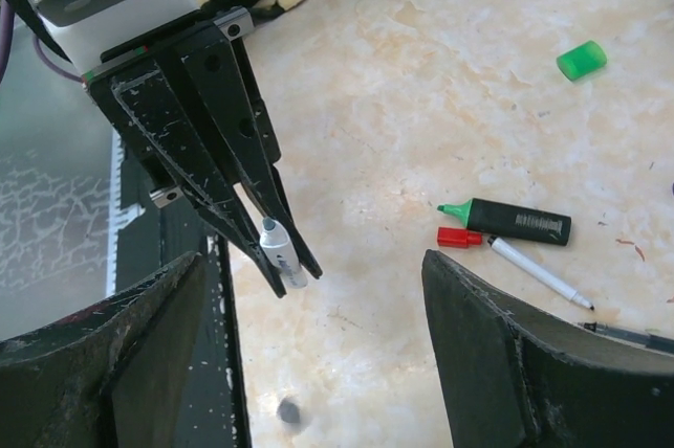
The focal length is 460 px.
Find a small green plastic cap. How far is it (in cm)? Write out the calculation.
Location: (583, 60)
Edges: (562, 71), (602, 50)
Size in pixels = √((602 − 562)² + (71 − 50)²) = 45 px
Physical size ≈ 3.7 cm
Depth = focal length × physical size ÷ size in pixels = 460 × 3.7 ÷ 45 = 37.8 cm
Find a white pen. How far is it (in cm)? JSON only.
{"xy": [509, 253], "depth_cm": 34.4}
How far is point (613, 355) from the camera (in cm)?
7.2
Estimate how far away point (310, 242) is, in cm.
41.2
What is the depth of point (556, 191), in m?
0.361
